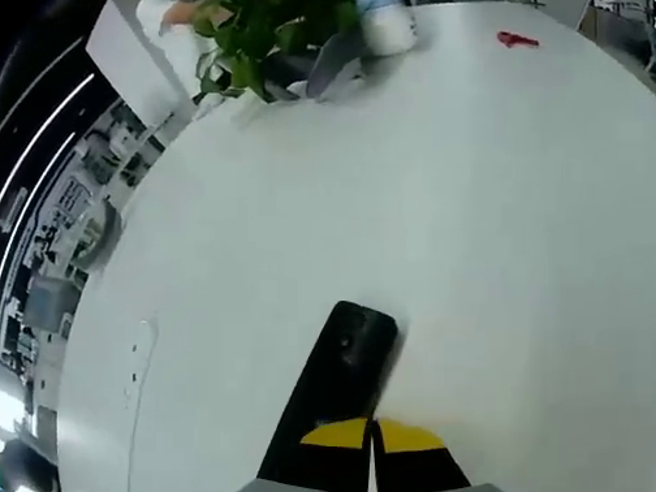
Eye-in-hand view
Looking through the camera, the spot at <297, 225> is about 8.4 inches away.
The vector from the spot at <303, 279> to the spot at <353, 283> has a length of 1.4 inches.
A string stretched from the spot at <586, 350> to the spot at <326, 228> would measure 7.1 inches.
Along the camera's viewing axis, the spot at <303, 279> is 7.1 inches out.
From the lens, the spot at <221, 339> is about 7.3 inches away.
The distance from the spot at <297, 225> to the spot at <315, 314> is 3.1 inches.
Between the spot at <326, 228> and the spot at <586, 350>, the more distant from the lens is the spot at <326, 228>.
